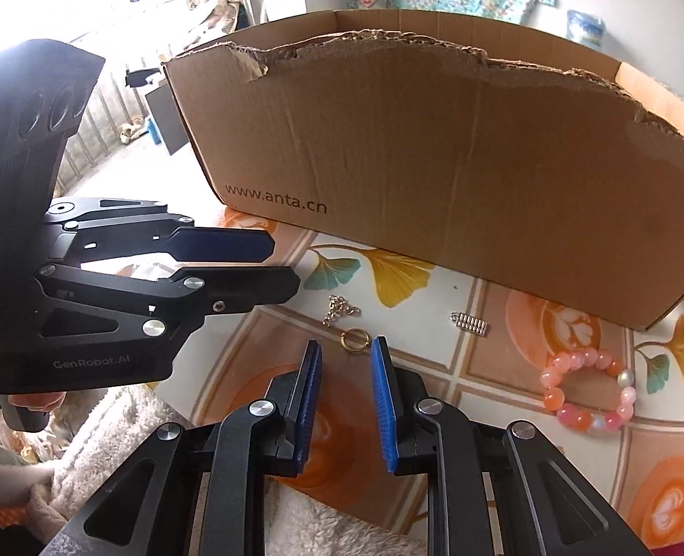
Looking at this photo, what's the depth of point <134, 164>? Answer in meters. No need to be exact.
1.39 meters.
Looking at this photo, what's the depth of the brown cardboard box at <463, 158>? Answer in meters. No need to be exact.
0.10 meters.
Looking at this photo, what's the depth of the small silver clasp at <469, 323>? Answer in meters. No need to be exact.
0.13 meters.
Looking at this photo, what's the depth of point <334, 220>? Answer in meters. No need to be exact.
0.16 meters.
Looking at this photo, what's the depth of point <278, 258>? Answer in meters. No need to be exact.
0.17 meters.
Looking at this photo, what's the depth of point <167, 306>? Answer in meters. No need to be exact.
0.09 meters.
